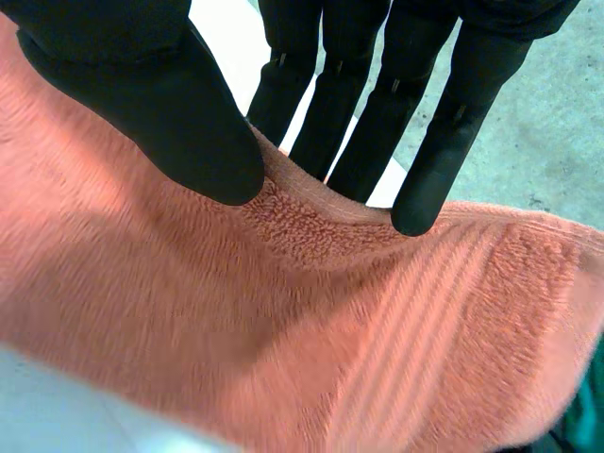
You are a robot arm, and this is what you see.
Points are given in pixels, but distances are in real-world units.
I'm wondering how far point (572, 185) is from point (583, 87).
12.5 centimeters
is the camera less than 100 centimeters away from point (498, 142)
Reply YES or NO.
YES
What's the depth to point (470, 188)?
56.1 centimeters
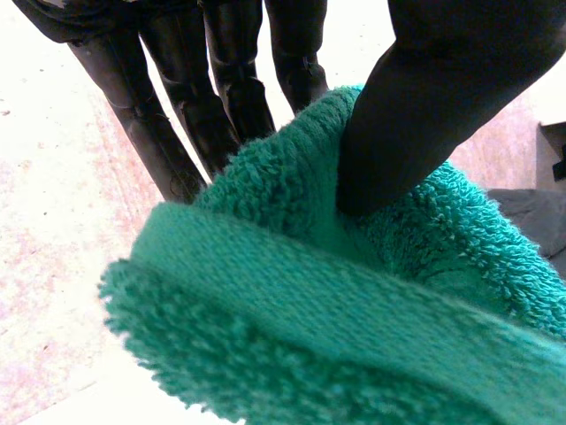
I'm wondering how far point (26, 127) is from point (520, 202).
84.6 centimeters
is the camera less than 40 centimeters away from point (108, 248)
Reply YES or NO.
NO
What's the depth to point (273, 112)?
81.1 centimeters
